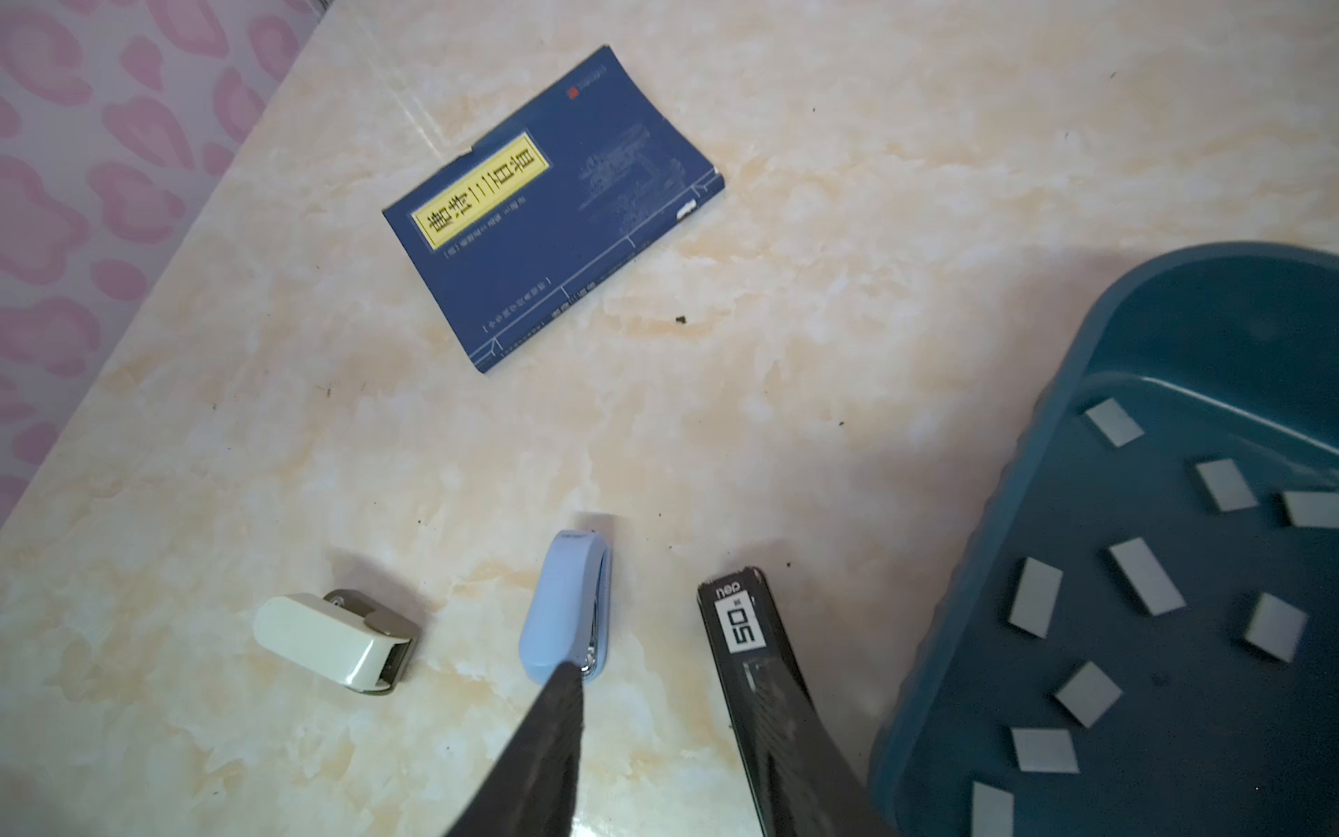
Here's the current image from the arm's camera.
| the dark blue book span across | 18.4 centimeters. |
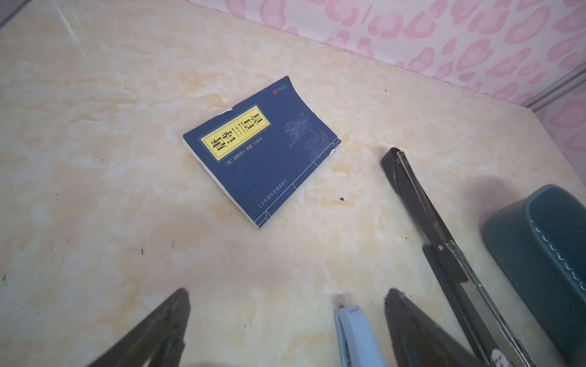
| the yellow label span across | 3.1 centimeters. |
